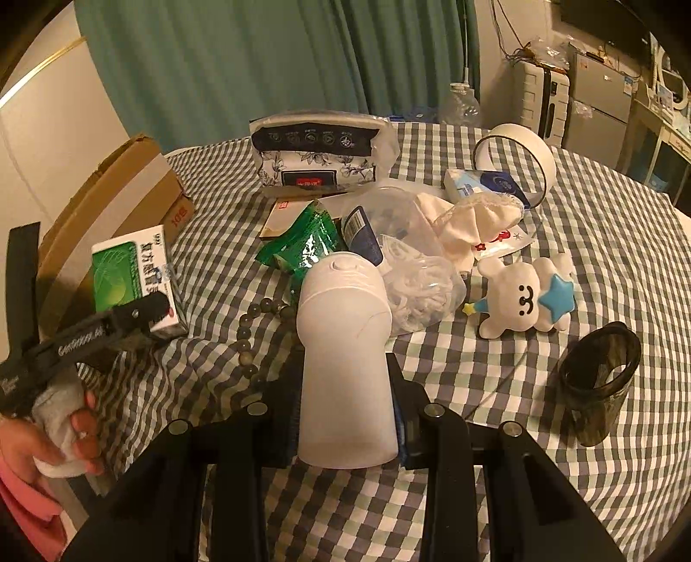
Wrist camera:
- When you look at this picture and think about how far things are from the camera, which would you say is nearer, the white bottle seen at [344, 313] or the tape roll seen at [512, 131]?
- Comparing the white bottle seen at [344, 313] with the tape roll seen at [512, 131], the nearer to the camera is the white bottle.
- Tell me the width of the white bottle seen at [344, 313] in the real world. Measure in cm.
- The width across the white bottle seen at [344, 313] works out to 3cm.
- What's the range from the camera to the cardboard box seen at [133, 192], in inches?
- Measured from the camera, the cardboard box seen at [133, 192] is 9in away.
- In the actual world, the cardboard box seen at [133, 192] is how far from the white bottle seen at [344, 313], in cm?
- A straight line from the cardboard box seen at [133, 192] to the white bottle seen at [344, 313] would be 31cm long.
